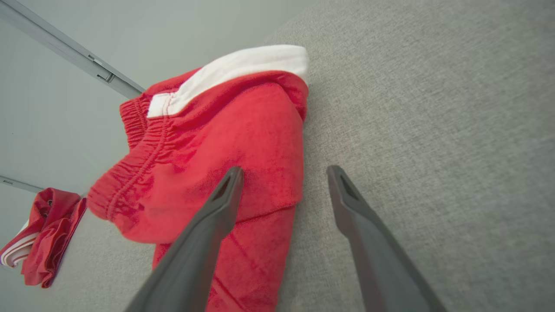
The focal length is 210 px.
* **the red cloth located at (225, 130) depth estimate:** 4.7 inches
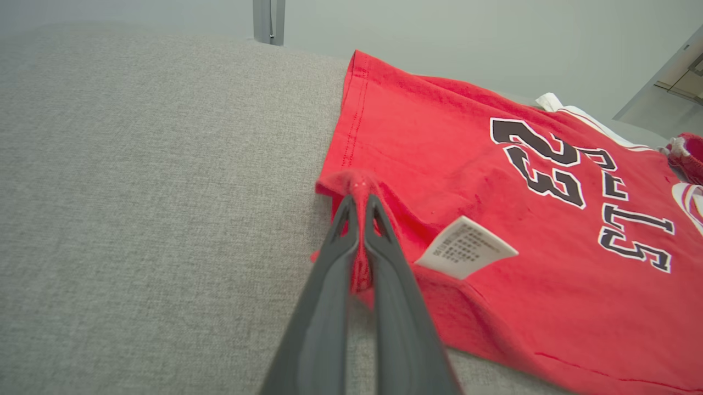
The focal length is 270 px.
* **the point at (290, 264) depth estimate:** 5.2 inches
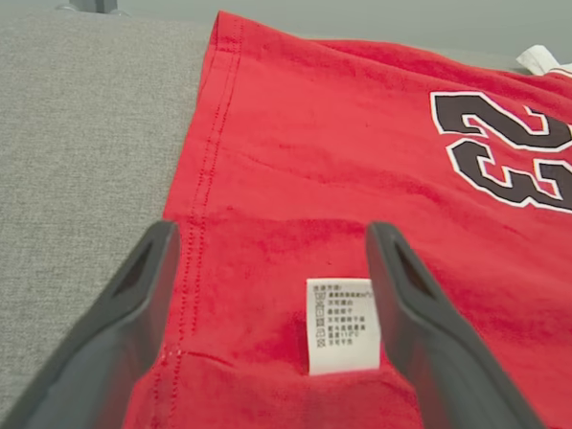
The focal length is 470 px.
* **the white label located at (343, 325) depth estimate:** 5.9 inches
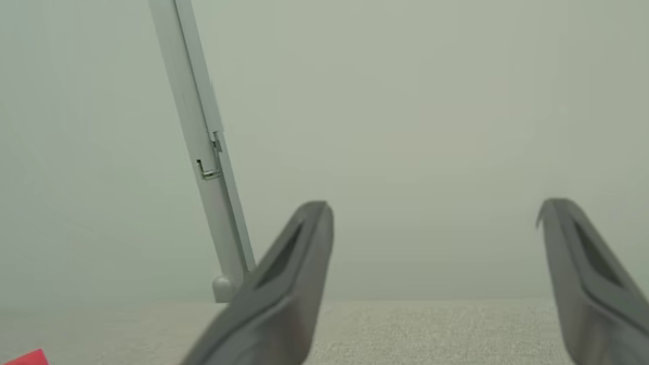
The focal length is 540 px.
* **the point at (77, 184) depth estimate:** 38.6 inches
